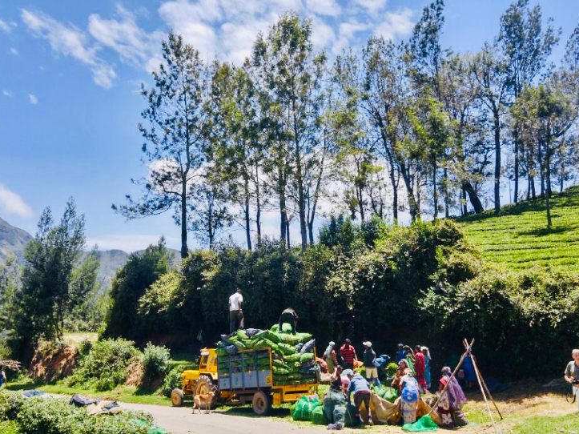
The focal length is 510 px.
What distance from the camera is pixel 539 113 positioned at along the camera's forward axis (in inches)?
1503

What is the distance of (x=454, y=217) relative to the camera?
54421 millimetres

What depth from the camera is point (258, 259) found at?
28.6m

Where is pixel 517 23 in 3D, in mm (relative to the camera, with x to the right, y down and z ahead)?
(23668, -20056, 52278)

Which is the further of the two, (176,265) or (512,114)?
(512,114)

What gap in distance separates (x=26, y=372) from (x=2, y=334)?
462 inches

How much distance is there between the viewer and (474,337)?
18.3 meters

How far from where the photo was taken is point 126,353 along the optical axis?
28.6 metres

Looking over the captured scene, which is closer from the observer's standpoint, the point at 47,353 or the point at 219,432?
the point at 219,432

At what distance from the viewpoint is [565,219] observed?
37135 millimetres

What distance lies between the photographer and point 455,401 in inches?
519

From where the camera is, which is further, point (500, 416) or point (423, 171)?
point (423, 171)

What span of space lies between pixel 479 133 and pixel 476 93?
18.8ft

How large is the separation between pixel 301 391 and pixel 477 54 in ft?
154

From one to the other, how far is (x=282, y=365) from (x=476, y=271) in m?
8.96

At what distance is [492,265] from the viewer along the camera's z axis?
66.3 feet

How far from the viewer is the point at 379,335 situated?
22651mm

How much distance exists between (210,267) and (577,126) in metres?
45.7

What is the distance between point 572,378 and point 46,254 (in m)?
36.0

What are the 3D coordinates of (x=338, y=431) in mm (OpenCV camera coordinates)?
(1237, 5421, 12821)

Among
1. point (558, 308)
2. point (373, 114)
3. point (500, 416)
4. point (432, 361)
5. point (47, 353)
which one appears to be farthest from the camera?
point (373, 114)

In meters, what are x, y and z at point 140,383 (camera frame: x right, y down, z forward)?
(-7.19, 8.02, 24.58)

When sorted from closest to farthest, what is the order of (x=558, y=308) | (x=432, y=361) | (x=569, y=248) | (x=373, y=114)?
(x=558, y=308)
(x=432, y=361)
(x=569, y=248)
(x=373, y=114)
